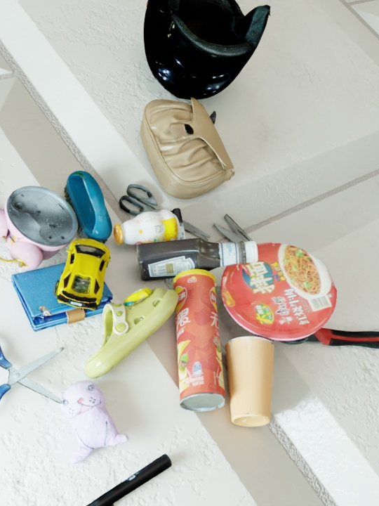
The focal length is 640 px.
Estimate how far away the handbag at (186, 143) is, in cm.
121.7
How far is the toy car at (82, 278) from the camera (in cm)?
98.7
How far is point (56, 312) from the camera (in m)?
0.975
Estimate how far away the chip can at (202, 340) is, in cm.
100.5
